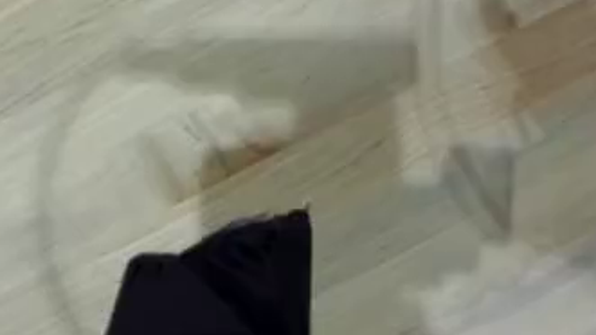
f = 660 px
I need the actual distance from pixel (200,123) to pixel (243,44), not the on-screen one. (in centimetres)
5.4 centimeters
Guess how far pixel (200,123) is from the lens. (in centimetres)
39.6 centimeters
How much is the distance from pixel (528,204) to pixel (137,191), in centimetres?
24.3 centimeters
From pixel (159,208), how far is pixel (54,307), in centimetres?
8.7 centimeters
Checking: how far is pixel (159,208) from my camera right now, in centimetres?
39.8 centimeters
